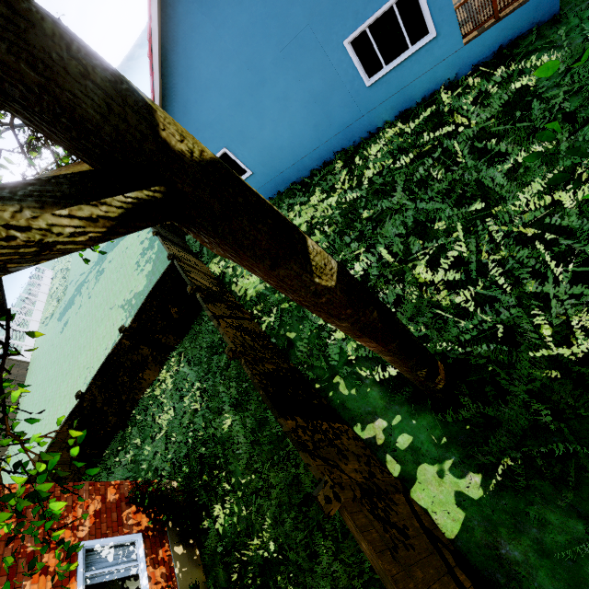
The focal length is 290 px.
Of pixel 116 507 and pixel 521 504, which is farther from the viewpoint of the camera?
pixel 116 507

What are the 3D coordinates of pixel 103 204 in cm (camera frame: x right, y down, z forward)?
(-72, -34, 111)

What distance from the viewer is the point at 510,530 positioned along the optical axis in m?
4.40

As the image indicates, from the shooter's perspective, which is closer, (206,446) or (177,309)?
(206,446)

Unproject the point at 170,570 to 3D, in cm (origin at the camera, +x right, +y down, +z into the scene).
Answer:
(-297, 662, 707)

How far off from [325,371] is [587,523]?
4.92 metres

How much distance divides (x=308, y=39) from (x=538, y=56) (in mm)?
5752

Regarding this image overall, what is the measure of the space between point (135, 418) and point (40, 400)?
18401mm

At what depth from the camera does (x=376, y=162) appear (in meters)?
9.41

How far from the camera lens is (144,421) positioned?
12.1m

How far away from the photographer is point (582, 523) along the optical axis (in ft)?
13.3

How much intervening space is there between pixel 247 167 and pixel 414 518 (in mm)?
11561

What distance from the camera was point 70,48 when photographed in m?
1.04

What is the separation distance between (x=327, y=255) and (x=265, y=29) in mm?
8965

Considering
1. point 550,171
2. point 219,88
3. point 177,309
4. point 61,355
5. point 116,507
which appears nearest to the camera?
point 550,171

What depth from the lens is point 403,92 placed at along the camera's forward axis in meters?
9.02

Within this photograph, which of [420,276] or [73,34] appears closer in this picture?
[73,34]

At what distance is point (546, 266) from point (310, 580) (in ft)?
24.7

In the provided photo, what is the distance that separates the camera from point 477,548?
14.9 ft

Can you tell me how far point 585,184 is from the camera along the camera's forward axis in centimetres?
576

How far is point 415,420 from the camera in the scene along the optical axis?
584 centimetres

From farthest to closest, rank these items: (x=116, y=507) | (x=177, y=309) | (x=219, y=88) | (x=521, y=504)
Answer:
(x=177, y=309), (x=219, y=88), (x=116, y=507), (x=521, y=504)

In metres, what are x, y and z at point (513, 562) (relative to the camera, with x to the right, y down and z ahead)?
(3.15, 3.86, 4.24)
